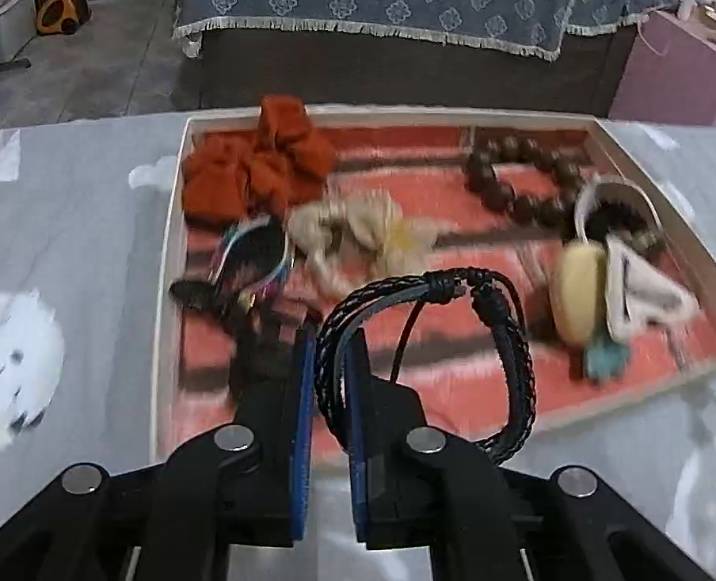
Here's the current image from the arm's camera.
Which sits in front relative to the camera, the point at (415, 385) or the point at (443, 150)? The point at (415, 385)
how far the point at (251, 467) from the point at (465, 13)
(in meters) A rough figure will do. Approx. 1.61 m
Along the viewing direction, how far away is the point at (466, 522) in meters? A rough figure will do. Approx. 0.06 m
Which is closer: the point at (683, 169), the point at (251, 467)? The point at (251, 467)
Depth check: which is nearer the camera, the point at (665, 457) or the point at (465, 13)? The point at (665, 457)
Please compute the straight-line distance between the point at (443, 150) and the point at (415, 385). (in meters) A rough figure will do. Approx. 0.20 m
